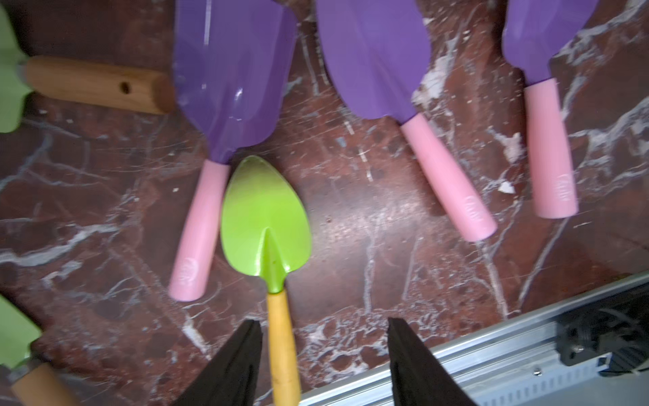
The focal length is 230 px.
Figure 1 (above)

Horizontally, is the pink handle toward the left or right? right
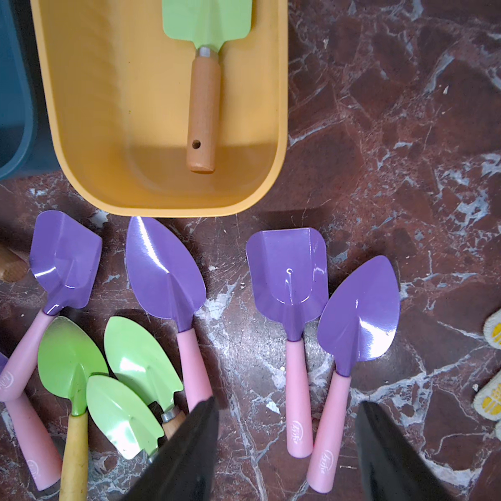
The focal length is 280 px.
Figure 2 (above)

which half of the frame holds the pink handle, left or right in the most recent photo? left
